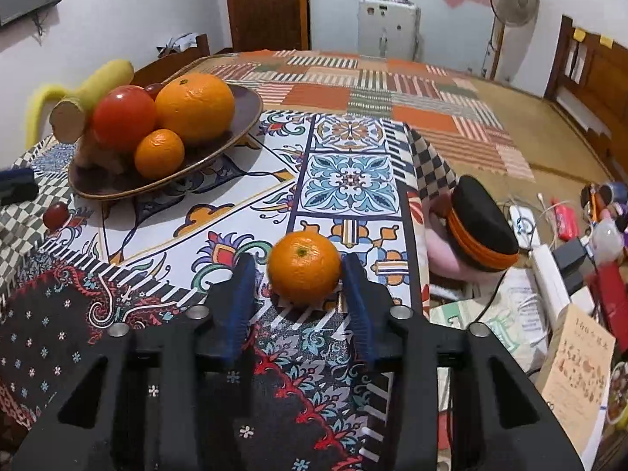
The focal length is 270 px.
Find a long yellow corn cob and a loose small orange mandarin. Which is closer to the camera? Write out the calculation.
Long yellow corn cob: pixel (94, 90), depth ≈ 14.6 cm
Loose small orange mandarin: pixel (304, 269), depth ≈ 10.8 cm
Depths: 10.8 < 14.6
Answer: loose small orange mandarin
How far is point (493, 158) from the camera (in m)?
0.516
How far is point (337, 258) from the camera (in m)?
0.116
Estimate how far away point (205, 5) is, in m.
2.013
